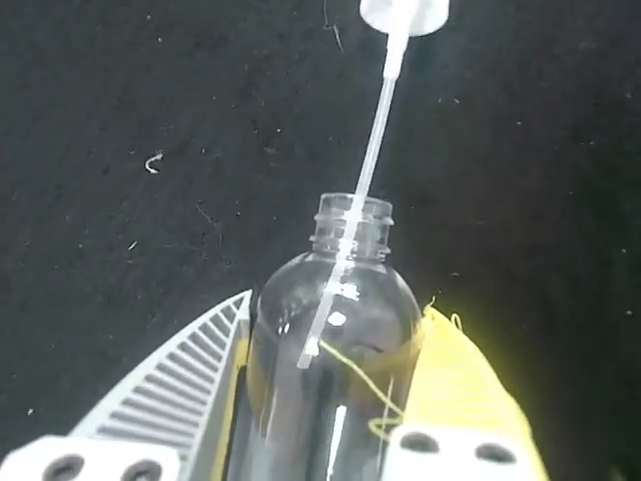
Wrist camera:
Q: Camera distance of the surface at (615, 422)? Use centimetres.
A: 13.9 cm
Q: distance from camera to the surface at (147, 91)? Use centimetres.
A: 14.3 cm
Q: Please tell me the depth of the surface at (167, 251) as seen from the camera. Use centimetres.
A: 15.2 cm
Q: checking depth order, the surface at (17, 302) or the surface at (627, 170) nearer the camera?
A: the surface at (627, 170)
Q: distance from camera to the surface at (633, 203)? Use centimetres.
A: 13.2 cm
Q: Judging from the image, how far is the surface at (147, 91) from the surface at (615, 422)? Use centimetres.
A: 17.7 cm
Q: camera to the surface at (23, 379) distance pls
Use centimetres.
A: 16.3 cm
